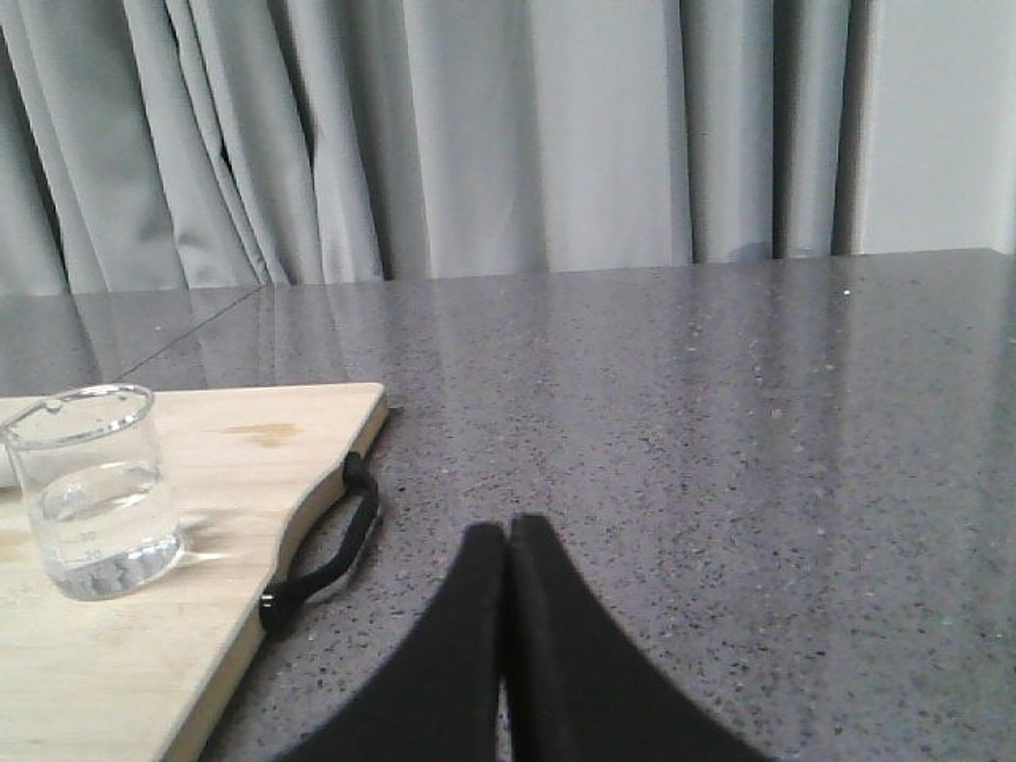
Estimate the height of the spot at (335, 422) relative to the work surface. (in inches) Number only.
0.7

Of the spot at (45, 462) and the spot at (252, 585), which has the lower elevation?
spot at (252, 585)

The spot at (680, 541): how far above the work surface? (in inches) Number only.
0.0

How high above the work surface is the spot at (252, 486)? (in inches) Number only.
0.7

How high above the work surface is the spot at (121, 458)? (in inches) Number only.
2.4

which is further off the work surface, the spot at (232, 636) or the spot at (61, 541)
spot at (61, 541)

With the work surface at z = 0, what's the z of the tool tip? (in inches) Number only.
4.0

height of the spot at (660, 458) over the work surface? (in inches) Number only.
0.0

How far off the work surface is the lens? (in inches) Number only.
6.7

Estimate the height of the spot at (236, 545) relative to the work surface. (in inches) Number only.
0.7

